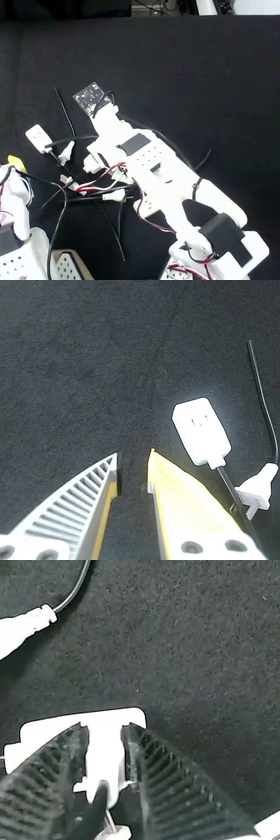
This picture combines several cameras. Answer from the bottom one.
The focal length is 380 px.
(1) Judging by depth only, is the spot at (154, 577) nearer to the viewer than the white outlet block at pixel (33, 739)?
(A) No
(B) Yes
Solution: A
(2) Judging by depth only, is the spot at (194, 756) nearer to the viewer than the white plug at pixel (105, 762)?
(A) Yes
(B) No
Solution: B
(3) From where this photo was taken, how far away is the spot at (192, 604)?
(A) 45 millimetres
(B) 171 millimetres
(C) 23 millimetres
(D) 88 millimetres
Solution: B
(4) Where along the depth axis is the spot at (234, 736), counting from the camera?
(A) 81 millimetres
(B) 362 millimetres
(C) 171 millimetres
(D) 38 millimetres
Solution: C
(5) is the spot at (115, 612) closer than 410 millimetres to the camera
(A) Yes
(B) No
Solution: A
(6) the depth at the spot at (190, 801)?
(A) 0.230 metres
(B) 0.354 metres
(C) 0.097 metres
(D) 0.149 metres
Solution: C
